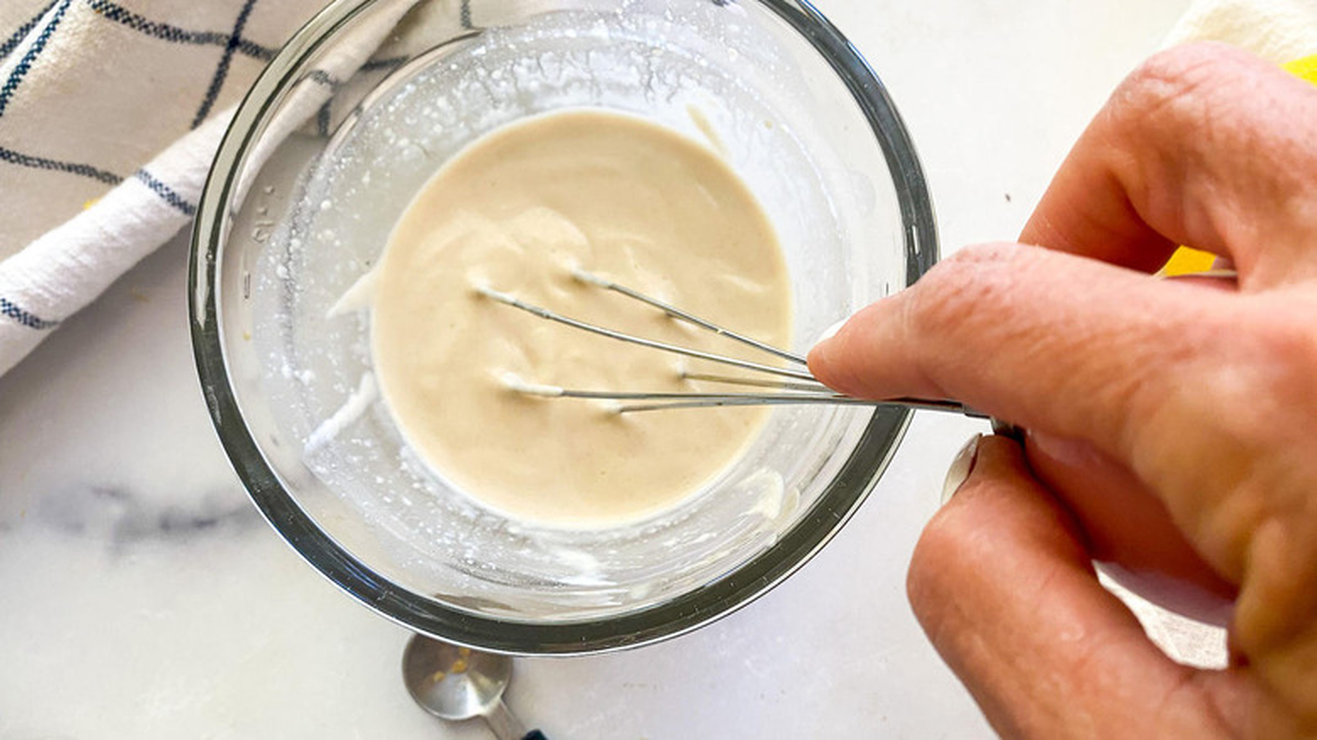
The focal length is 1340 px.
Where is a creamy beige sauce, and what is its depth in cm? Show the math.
Location: (531, 259)
Edge pixels: (466, 492), (679, 137)
Size in pixels = sqrt((679 - 466)^2 + (492 - 137)^2) = 414 px
Physical size ≈ 7.3 cm
Distance from the camera = focal length * physical size / size in pixels = 1340 * 7.3 / 414 = 23.6 cm
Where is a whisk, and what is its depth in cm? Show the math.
Location: (664, 401)
Edge pixels: (476, 289), (983, 416)
Size in pixels = sqrt((983 - 476)^2 + (416 - 289)^2) = 523 px
Physical size ≈ 8.8 cm
Distance from the camera = focal length * physical size / size in pixels = 1340 * 8.8 / 523 = 22.5 cm
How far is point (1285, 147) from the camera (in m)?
0.149
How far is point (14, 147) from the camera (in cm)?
22.6
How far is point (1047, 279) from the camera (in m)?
0.149
